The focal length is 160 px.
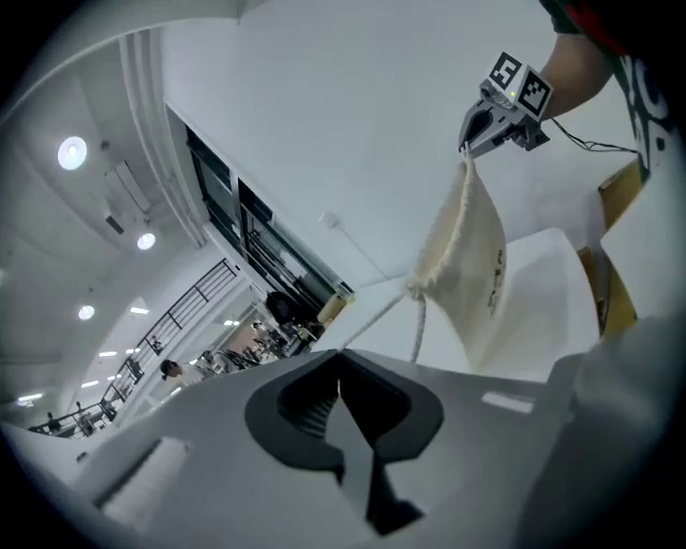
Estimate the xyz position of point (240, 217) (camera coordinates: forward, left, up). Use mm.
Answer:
(2603, 1787, 941)

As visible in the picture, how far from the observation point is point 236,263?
470.0cm

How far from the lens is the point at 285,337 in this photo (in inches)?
189.26

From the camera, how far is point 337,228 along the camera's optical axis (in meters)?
0.996

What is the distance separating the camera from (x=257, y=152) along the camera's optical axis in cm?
92.6

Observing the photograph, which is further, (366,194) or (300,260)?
(300,260)

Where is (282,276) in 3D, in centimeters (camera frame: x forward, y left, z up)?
(336.5, 122.0, -15.2)

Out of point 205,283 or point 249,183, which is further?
point 205,283

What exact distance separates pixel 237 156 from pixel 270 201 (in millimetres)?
512

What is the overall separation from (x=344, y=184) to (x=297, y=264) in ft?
6.440

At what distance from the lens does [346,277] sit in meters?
1.281

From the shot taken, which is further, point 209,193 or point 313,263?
point 209,193

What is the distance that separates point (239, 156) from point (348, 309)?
150.1cm

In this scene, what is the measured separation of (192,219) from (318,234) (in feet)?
19.151

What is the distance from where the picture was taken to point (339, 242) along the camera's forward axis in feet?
3.511

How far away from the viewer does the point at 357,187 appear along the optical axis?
0.723 metres

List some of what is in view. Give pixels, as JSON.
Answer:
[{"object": "bag", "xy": [471, 268]}]

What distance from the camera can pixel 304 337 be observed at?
3.705 meters
